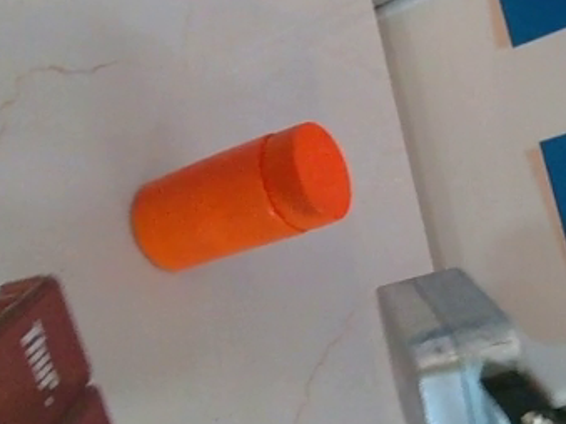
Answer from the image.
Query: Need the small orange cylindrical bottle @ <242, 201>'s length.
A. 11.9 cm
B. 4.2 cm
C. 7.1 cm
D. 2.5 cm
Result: A.
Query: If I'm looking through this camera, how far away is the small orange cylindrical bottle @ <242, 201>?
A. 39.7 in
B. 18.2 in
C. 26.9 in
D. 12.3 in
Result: D.
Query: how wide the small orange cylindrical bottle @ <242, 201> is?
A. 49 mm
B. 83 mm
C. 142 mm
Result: A.
